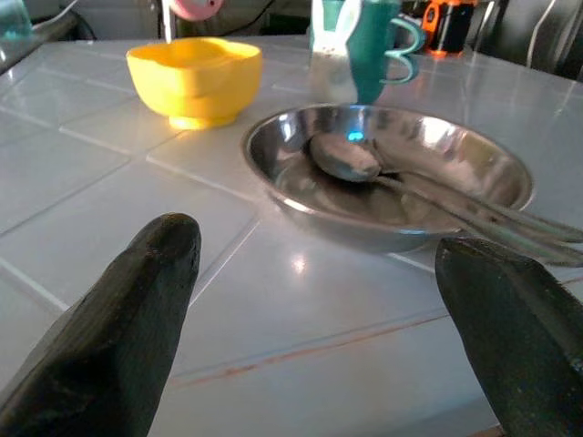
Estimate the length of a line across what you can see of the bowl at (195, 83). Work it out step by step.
True size ≈ 10.0 cm
Edges: (133, 83), (260, 83)
Size in the image = 260 − 133 = 127 px
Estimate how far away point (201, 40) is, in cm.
35.9
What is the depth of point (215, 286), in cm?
16.6
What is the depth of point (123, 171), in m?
0.252
